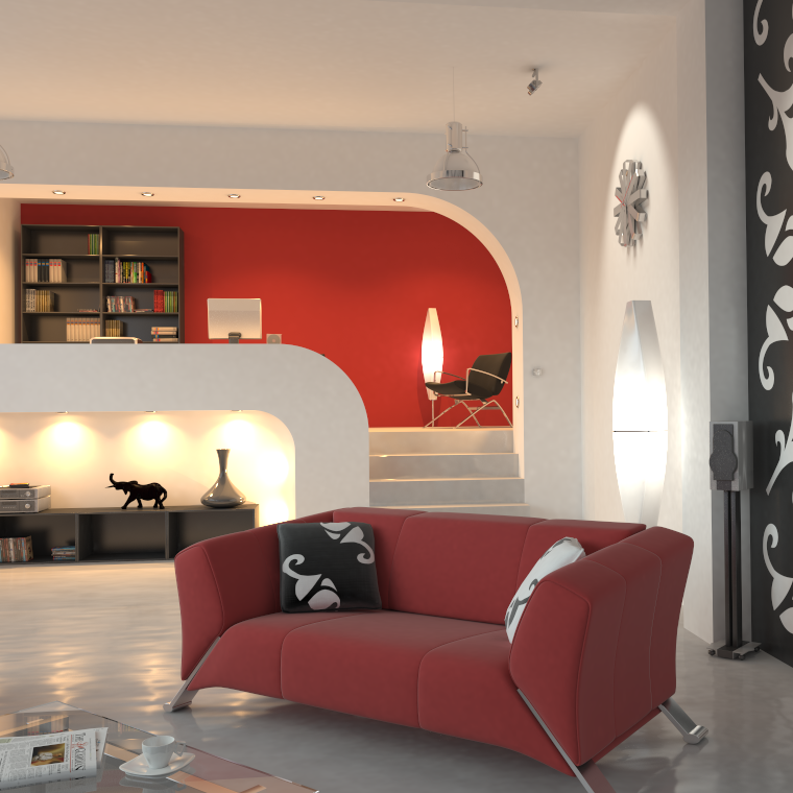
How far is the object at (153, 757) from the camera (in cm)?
228.7
